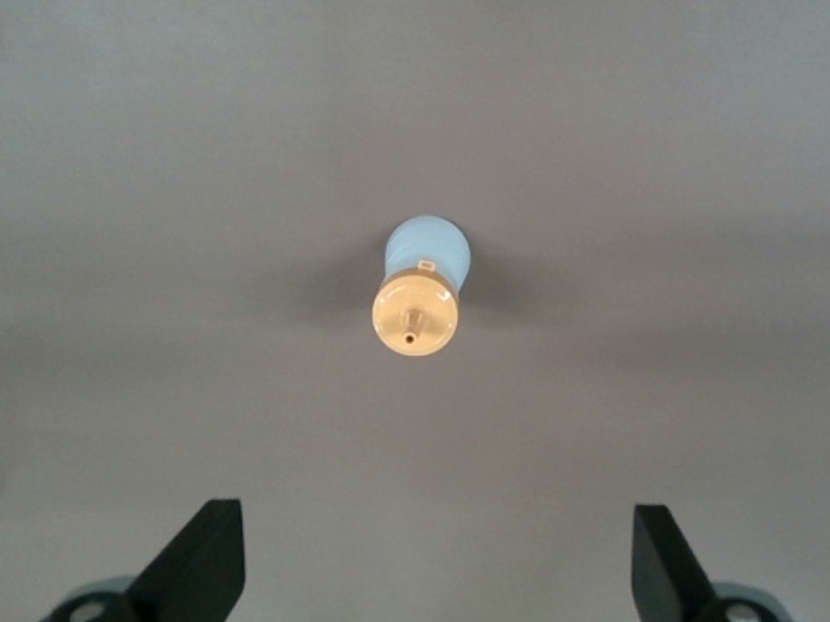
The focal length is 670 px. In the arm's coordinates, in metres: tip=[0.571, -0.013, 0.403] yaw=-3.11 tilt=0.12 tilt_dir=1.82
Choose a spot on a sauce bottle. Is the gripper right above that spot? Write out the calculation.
Sauce bottle: at (418, 296)
Spot straight below the gripper: (455, 243)
Error right in the picture ≈ -0.022 m
Error up in the picture ≈ -0.010 m
Picture right, in the arm's axes = (cos(yaw), sin(yaw)) = (cos(-3.11), sin(-3.11)) = (-1.000, -0.032)
Picture up, in the arm's axes = (-sin(yaw), cos(yaw)) = (0.032, -1.000)
Move = error right × picture right + error up × picture up = -0.022 × (-1.000, -0.032) + (-0.010) × (0.032, -1.000) = (0.022, 0.011) m
New position = tip + move = (0.571, -0.013) + (0.022, 0.011) = (0.593, -0.002) m
Length of the move = √(0.022² + 0.011²) = 0.025 m
Lined up (within 0.02 m)? 0.025 ≥ 0.02, so no
